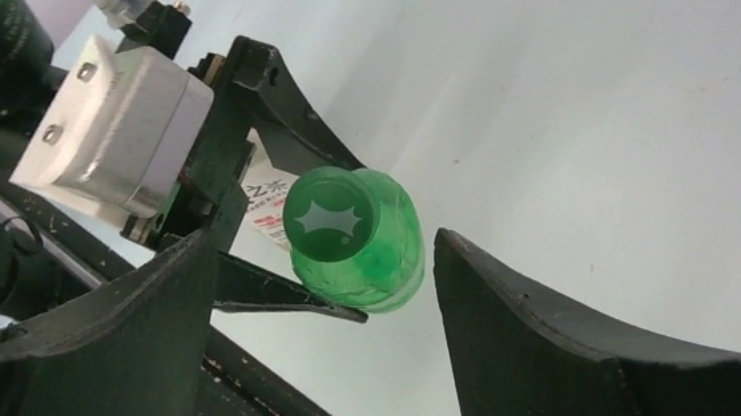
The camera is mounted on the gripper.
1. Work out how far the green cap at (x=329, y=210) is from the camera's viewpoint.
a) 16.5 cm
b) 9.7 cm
a) 16.5 cm
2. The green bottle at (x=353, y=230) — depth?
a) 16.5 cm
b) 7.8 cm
a) 16.5 cm
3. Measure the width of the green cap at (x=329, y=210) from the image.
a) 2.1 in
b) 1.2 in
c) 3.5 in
b) 1.2 in
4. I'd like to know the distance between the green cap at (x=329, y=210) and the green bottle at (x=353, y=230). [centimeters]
1.0 cm.
